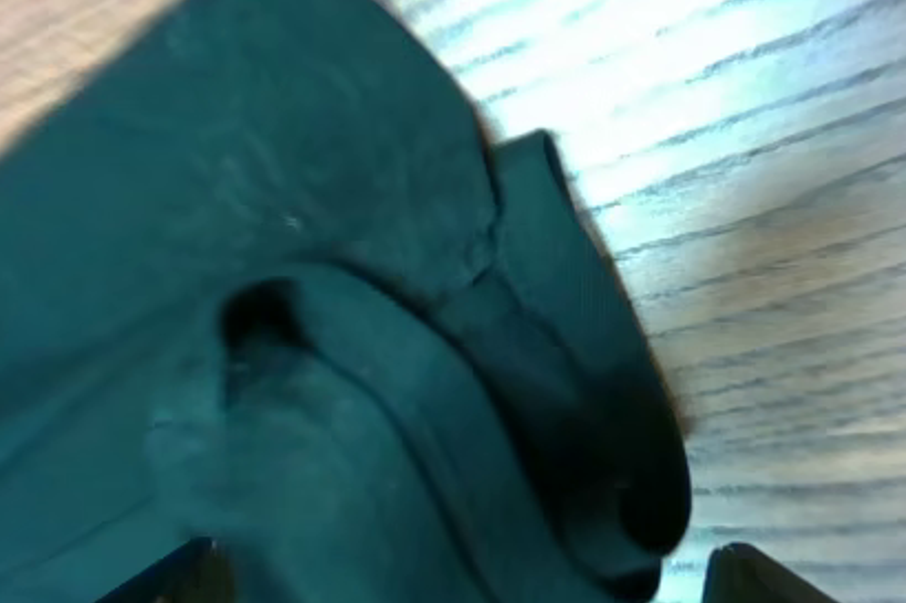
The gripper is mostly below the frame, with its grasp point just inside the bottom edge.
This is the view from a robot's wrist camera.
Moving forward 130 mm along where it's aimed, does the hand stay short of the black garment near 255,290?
no
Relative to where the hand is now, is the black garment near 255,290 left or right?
left
